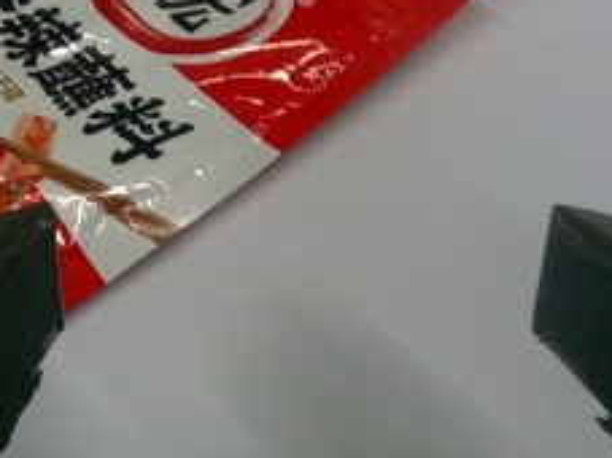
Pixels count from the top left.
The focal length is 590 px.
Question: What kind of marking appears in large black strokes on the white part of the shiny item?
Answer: Chinese characters

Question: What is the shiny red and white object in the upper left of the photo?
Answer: A food packet

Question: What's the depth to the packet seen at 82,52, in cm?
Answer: 17.8

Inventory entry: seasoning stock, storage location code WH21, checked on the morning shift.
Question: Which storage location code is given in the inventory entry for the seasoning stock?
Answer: The storage location code is WH21.

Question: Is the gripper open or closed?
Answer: Open

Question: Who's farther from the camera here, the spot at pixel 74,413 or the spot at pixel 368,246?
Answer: spot at pixel 368,246

